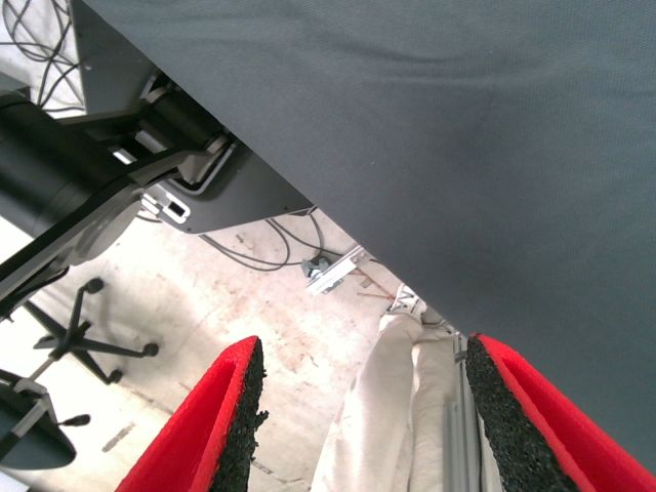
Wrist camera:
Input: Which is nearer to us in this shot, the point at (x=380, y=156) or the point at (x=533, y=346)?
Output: The point at (x=380, y=156), it seems.
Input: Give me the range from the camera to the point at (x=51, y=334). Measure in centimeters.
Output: 201.9 centimeters, roughly.
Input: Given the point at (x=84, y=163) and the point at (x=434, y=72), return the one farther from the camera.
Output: The point at (x=84, y=163) is further away.
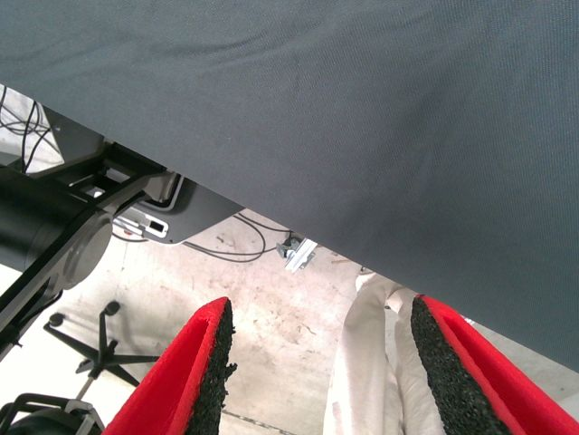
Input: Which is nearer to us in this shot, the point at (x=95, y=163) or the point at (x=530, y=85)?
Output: The point at (x=530, y=85), it seems.
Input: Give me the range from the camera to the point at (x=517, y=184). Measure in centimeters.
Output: 19.1 centimeters, roughly.
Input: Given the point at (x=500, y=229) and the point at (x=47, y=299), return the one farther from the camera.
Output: The point at (x=47, y=299) is further away.
